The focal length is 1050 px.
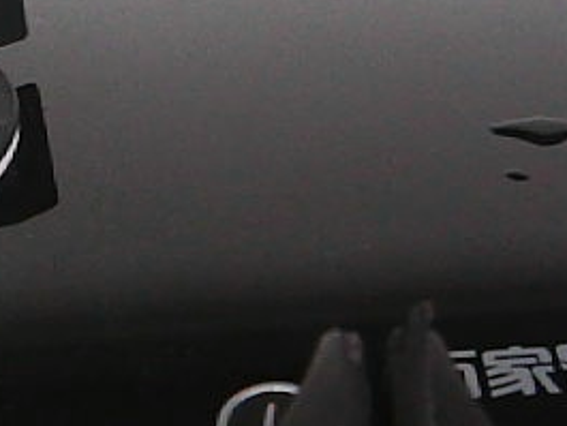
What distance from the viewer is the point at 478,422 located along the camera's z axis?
0.290 feet

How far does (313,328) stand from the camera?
9.58 inches

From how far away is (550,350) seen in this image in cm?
22.9

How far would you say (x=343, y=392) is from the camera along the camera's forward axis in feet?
0.309
